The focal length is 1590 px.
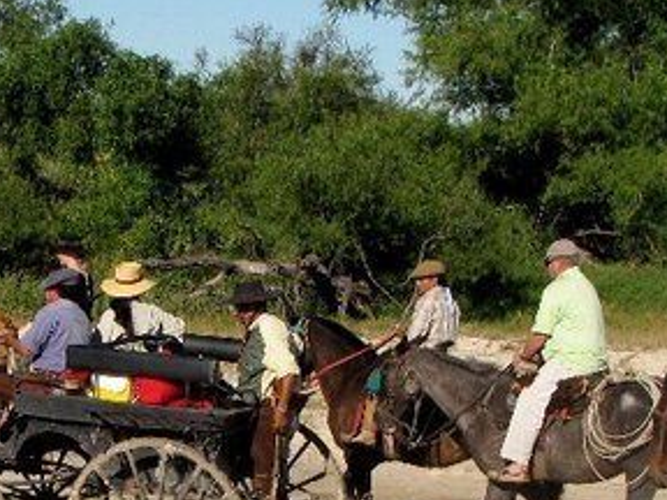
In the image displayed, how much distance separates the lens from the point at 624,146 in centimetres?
3008

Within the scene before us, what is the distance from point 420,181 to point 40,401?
656 inches

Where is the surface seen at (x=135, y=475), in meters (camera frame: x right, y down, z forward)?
(-1.08, 1.23, 8.55)

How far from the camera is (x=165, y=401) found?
8956 millimetres

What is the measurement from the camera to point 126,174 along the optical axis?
24606 mm

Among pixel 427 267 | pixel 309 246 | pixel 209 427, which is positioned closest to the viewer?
pixel 209 427

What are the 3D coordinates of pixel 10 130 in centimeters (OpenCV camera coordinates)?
(-506, -188, 2478)

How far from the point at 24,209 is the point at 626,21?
1380 centimetres

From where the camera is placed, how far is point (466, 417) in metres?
11.2

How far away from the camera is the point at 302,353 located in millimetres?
11429

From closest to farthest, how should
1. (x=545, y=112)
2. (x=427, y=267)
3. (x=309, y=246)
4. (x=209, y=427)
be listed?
(x=209, y=427) < (x=427, y=267) < (x=309, y=246) < (x=545, y=112)

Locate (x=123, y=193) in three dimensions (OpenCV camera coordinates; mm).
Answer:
(-3208, -875, 24311)

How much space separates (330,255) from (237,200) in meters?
2.19

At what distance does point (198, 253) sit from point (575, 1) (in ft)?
34.4

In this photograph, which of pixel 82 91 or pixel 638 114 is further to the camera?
pixel 638 114

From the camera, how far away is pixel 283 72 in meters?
32.3

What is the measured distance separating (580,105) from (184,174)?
7744 mm

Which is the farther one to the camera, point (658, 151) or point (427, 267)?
point (658, 151)

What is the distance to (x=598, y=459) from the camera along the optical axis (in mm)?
10852

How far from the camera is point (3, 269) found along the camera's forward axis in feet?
78.8

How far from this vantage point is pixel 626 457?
10785 mm

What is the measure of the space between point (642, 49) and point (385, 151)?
349 inches
